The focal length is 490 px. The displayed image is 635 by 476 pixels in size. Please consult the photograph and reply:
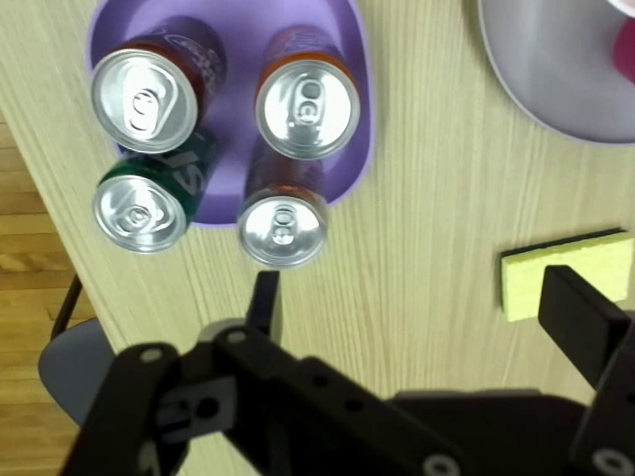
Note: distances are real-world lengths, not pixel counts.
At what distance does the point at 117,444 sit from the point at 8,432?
6.657 feet

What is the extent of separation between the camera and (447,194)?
40.1cm

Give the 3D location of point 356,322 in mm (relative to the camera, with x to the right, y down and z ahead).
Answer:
(38, 83, 473)

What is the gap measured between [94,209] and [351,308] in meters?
0.259

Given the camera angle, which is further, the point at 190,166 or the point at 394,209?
the point at 394,209

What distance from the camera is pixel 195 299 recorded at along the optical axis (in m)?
0.449

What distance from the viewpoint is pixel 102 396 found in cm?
9.6

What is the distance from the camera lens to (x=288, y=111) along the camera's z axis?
0.826ft

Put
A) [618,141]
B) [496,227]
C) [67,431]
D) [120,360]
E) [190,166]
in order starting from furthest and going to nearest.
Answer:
[67,431] > [496,227] > [618,141] > [190,166] > [120,360]

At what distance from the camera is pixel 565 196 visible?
40.3cm

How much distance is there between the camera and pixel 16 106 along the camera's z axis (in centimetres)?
35.6

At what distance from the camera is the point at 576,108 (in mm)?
359

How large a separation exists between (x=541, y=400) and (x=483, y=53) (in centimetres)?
30.4

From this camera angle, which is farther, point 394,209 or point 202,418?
point 394,209

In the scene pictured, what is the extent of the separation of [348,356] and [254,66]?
0.299 meters

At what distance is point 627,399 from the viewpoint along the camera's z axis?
8.7 centimetres

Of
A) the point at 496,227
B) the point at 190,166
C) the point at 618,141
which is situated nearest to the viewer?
the point at 190,166

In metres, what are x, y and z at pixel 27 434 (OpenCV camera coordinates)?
(-1.015, 0.689, 1.703)

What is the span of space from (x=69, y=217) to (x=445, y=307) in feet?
1.129

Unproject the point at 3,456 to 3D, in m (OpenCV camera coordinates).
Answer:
(-1.138, 0.794, 1.766)

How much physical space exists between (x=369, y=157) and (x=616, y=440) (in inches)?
11.86

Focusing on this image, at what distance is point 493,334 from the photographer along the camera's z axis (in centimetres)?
48.4
